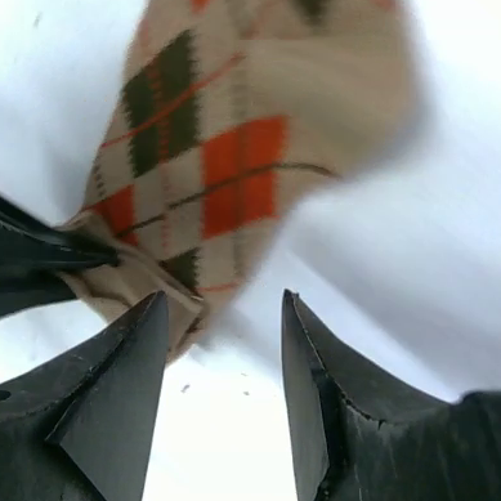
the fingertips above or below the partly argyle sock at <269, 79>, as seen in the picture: below
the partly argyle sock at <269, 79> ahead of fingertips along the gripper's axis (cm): 6
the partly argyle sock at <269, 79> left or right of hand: right
